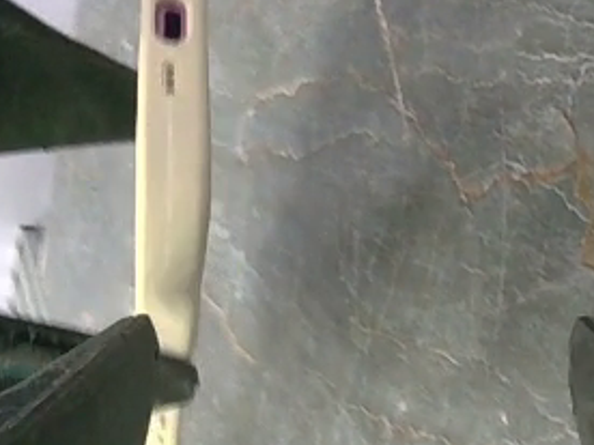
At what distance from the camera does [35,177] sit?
702 millimetres

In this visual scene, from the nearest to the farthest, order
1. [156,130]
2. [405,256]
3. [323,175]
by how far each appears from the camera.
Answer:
[156,130] → [405,256] → [323,175]

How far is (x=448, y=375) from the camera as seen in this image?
198 mm

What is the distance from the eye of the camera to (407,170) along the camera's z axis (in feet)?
0.708

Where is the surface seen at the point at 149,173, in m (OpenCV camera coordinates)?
(-0.023, -0.008, 0.136)

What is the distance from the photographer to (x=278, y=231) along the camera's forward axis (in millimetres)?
283

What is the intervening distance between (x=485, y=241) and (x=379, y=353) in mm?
54

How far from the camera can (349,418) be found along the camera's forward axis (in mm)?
239

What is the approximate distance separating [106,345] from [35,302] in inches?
21.75

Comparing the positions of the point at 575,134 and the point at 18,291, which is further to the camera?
the point at 18,291

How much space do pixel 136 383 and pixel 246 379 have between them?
168 millimetres

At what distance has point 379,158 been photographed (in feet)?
0.751

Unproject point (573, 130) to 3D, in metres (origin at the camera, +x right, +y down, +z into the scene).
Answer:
(0.055, -0.018, 0.164)

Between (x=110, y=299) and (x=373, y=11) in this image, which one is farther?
(x=110, y=299)

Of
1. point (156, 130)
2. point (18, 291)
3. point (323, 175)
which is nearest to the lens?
point (156, 130)

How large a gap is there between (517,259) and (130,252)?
29.2 centimetres

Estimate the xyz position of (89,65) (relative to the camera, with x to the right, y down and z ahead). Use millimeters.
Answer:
(-50, -39, 211)

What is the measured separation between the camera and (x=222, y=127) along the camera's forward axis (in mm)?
329

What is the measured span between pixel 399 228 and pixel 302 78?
0.075 m

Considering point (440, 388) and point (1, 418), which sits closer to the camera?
point (1, 418)

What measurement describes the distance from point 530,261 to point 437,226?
0.034 metres

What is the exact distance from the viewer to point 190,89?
14.2 cm

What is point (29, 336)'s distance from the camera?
163mm
